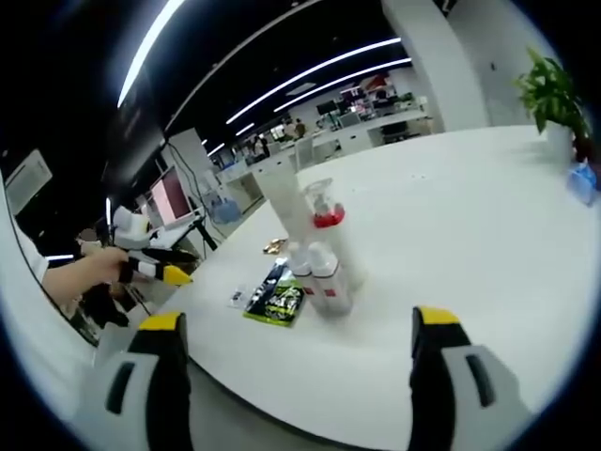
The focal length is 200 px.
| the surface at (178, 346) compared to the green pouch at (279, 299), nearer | The surface at (178, 346). |
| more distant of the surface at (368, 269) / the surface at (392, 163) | The surface at (392, 163). |
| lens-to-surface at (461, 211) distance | 29 cm. |
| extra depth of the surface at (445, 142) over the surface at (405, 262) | 36 cm. |
